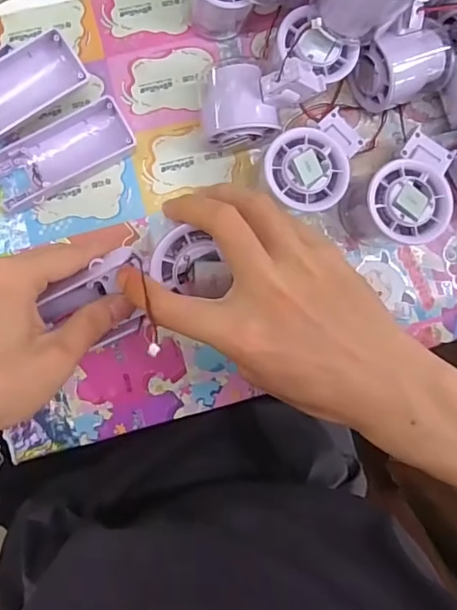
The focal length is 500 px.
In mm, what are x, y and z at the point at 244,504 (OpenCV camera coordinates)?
(9, 156, 448)

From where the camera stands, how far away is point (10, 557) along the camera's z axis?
49.9 cm

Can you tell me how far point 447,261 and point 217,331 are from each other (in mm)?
250

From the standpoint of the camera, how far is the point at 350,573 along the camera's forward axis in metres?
0.368

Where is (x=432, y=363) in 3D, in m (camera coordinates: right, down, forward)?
(0.097, 0.025, 0.268)

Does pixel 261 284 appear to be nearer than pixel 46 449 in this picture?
Yes

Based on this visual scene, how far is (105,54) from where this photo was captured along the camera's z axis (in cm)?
35.8

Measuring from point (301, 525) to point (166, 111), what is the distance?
33.0 cm

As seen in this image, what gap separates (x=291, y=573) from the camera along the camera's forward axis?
1.212 feet

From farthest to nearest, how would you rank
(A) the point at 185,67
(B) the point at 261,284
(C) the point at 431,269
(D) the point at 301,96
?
(C) the point at 431,269 > (A) the point at 185,67 > (D) the point at 301,96 > (B) the point at 261,284

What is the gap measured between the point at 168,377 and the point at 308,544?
0.147 m

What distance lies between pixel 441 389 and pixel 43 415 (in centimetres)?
26.4

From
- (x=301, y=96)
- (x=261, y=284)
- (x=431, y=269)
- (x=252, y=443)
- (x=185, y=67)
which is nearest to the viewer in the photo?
(x=261, y=284)

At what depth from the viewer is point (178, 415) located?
403 millimetres

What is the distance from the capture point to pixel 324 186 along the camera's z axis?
1.123 feet

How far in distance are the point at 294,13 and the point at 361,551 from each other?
37.5 cm

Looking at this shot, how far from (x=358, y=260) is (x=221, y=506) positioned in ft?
0.744

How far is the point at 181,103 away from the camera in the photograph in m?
0.376

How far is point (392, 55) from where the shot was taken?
34.5 centimetres

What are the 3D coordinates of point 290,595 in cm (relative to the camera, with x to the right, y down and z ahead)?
(3.4, 17.1, 35.1)

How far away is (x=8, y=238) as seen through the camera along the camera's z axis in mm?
355

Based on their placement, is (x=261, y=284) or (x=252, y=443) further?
(x=252, y=443)

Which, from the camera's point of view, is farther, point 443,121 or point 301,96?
point 443,121
